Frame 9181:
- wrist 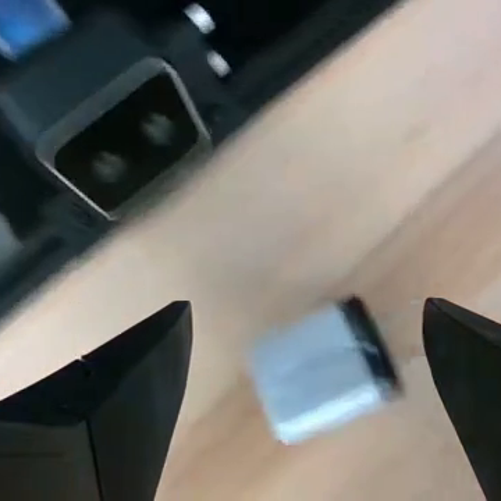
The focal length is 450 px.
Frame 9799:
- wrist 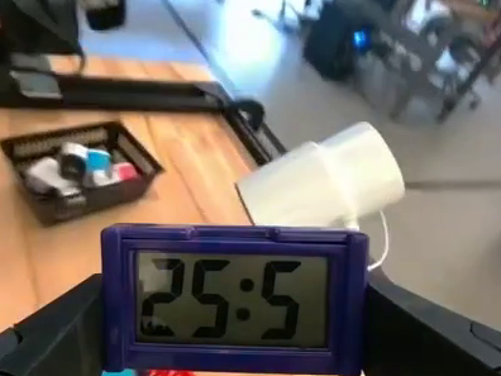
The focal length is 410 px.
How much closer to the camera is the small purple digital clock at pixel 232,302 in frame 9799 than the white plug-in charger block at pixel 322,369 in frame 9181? 23 mm
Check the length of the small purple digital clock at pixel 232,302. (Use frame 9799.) 59 mm
